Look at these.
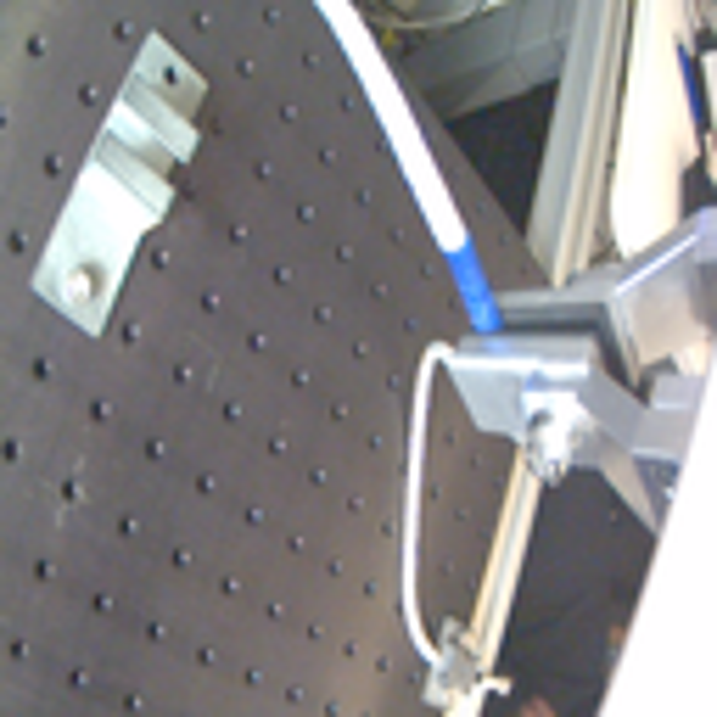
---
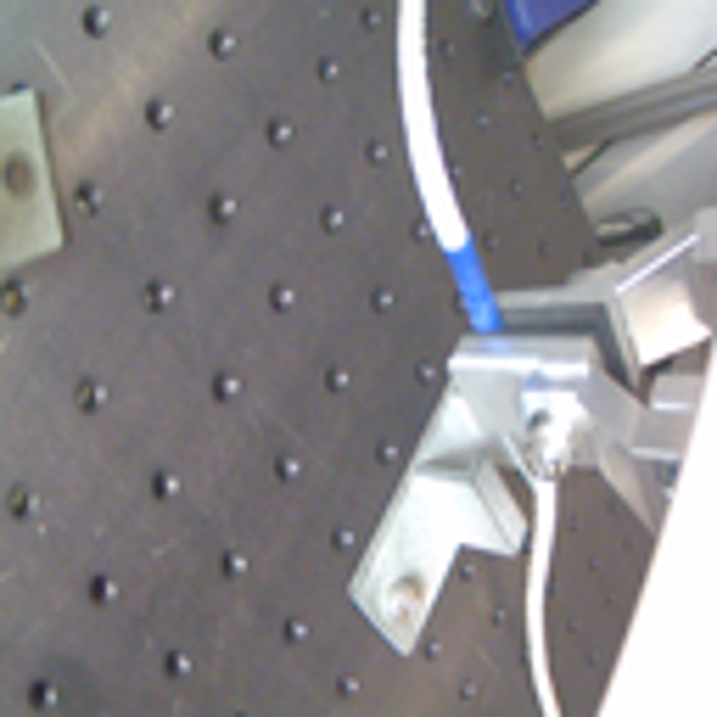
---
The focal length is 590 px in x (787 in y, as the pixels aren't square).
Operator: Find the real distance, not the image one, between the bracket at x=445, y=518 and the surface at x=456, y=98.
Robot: 11.0 cm
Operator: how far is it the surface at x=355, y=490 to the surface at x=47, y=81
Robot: 11.7 cm
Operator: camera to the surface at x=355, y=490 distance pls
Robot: 17.0 cm
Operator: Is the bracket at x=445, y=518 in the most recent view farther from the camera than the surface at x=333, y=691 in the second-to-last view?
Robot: No
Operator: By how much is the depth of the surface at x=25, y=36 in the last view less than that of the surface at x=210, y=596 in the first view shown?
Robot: 11.1 cm
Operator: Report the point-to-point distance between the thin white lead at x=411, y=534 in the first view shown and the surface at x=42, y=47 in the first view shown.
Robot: 23.1 cm
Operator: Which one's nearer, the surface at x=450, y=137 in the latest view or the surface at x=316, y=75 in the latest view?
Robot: The surface at x=316, y=75 in the latest view
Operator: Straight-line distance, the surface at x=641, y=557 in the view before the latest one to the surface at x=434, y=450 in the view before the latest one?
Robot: 53.3 cm
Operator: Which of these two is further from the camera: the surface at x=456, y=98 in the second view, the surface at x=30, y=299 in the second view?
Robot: The surface at x=456, y=98 in the second view
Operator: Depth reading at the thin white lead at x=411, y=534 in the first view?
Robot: 28.5 cm
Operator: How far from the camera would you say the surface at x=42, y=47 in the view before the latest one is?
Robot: 18.7 cm
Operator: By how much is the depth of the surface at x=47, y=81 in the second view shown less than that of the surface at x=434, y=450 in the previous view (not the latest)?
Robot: 18.6 cm
